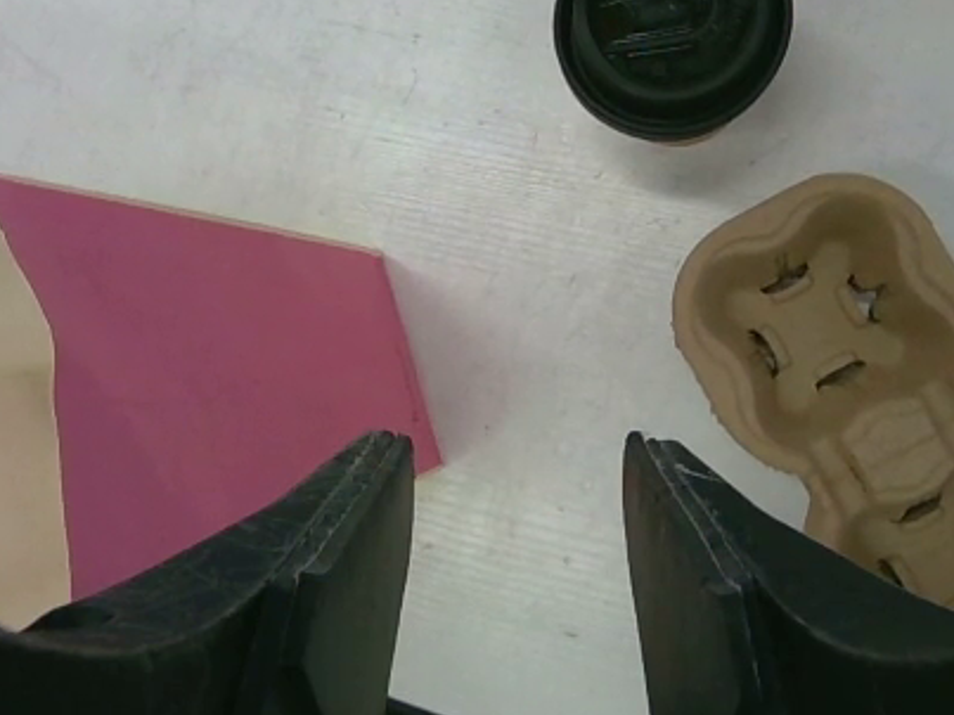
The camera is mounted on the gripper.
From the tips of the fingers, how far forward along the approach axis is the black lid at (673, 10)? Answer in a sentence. Ignoring sideways offset, the black lid at (673, 10) is ahead of the fingertips along the gripper's axis by 21.2 centimeters.
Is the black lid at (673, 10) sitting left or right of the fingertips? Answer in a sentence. The black lid at (673, 10) lies to the gripper's right.
